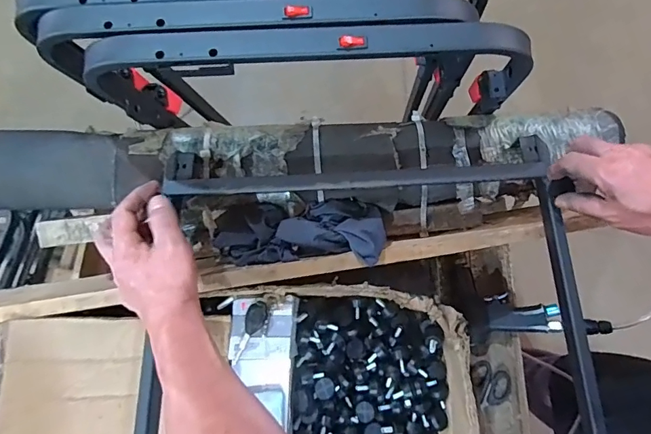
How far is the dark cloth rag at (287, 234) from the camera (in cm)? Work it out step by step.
Edge pixels: (214, 232), (386, 233)
Real span ≈ 22.5 cm
Span in pixels = √((386 − 214)² + (233 − 232)²) = 172 px
Focal length ≈ 430 px
Distance = focal length × real span ÷ span in pixels = 430 × 22.5 ÷ 172 = 56.2 cm
